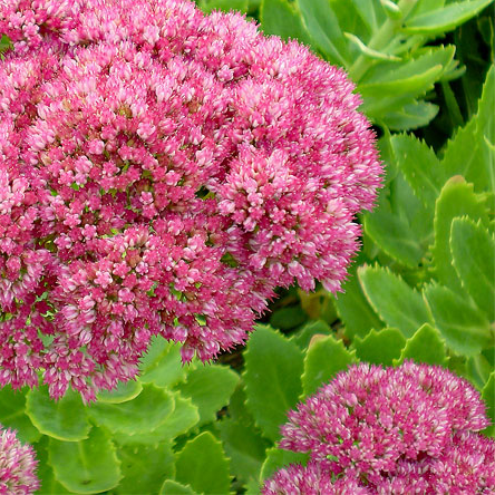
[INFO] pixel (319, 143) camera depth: 34.7 centimeters
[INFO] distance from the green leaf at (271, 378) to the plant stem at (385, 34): 13.3 centimeters
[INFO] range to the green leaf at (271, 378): 40.0 centimeters
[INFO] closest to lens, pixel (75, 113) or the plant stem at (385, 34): Pixel (75, 113)
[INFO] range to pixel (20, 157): 34.1 centimeters
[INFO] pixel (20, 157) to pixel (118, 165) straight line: 2.9 centimeters
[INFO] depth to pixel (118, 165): 33.6 centimeters
